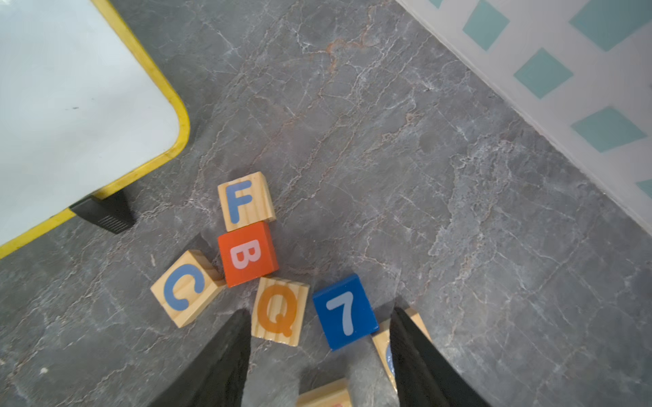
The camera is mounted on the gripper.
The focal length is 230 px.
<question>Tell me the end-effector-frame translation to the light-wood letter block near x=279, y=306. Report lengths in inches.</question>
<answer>left 1.0 inches, down 0.9 inches, forward 1.1 inches</answer>
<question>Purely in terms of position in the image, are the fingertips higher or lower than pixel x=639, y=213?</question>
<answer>lower</answer>
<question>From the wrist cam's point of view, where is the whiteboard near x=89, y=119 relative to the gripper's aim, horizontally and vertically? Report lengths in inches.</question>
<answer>left 4.9 inches, up 2.7 inches</answer>
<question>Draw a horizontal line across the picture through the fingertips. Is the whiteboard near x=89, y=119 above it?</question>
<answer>yes</answer>
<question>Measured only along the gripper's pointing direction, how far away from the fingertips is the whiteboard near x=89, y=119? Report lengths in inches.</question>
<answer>about 2.5 inches</answer>
